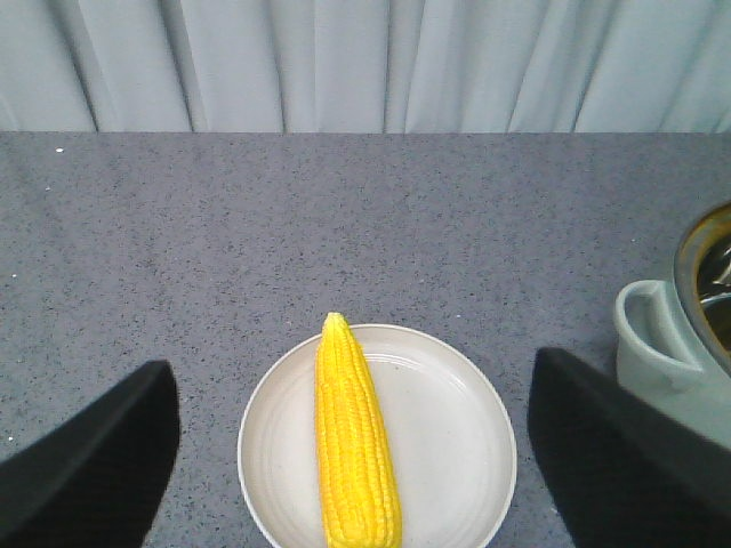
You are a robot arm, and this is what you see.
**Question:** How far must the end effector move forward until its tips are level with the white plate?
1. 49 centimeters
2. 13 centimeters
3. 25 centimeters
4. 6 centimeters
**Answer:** 3

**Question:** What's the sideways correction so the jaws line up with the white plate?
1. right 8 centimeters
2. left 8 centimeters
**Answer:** 1

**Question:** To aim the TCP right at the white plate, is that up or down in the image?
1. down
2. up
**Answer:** 1

